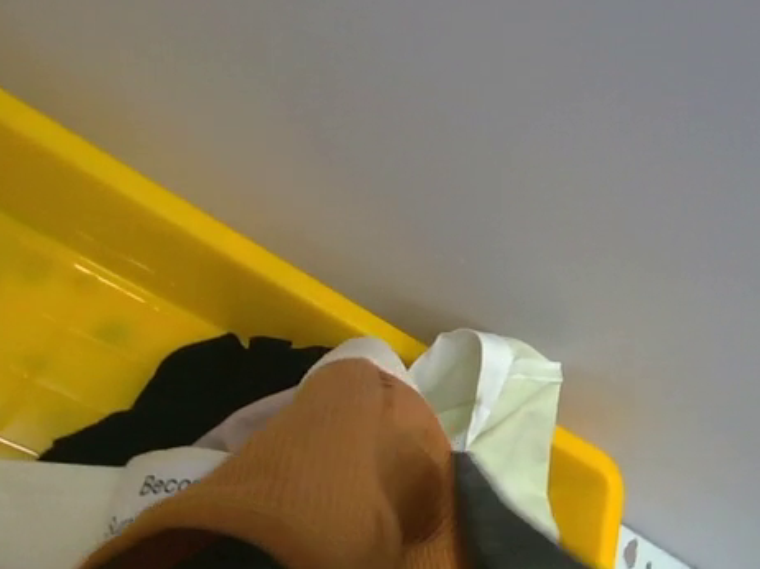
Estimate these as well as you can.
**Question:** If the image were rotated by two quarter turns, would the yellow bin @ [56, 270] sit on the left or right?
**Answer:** right

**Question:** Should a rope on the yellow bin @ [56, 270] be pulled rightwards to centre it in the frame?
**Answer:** yes

